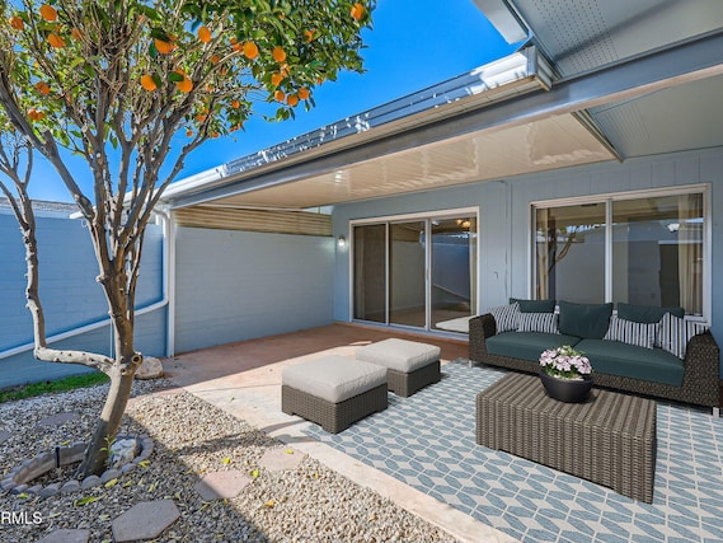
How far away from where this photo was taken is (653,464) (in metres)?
2.48

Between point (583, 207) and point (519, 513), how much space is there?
508 centimetres

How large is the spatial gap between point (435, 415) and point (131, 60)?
3921 mm

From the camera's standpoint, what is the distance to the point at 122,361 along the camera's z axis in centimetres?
267

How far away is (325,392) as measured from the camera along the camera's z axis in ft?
11.2

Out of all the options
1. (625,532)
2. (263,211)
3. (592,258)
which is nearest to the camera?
(625,532)

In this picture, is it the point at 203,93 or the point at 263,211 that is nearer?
the point at 203,93

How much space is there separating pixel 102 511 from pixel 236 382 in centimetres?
255

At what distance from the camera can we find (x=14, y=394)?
431cm

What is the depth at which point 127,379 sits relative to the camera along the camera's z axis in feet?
8.85

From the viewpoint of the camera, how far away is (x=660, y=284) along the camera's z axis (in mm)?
5339

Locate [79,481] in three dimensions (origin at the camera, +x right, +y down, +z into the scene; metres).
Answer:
(-1.95, 1.45, 2.53)

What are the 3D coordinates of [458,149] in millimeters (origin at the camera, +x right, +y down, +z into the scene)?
(1092, -1387, 4236)

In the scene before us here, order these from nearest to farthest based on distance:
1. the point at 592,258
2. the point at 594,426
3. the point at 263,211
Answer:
1. the point at 594,426
2. the point at 592,258
3. the point at 263,211

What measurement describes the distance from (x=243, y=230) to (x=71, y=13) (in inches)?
218

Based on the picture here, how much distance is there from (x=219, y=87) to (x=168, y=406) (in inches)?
126

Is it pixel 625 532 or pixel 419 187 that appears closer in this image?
pixel 625 532

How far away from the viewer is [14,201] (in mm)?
2795

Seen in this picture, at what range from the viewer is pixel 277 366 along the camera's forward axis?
5.50m

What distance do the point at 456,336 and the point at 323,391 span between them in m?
4.47

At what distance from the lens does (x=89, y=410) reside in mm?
3836

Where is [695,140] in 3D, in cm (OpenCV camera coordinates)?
(392, -154, 442)

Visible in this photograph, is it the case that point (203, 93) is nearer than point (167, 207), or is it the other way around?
point (203, 93)
